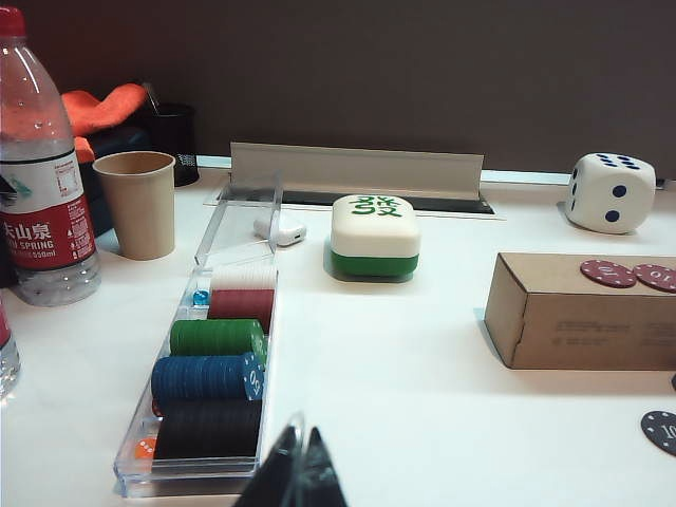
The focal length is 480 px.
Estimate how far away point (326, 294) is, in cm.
44.4
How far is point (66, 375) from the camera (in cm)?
33.6
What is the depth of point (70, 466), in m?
0.272
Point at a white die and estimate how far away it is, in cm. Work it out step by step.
Position in the image: (611, 187)
Endpoints: (604, 231), (617, 154)
Apparent size = √((617 − 604)² + (231 − 154)²) = 78 px
Physical size ≈ 10.1 cm
Distance from the camera = focal length × physical size ÷ apparent size = 480 × 10.1 ÷ 78 = 62.2 cm
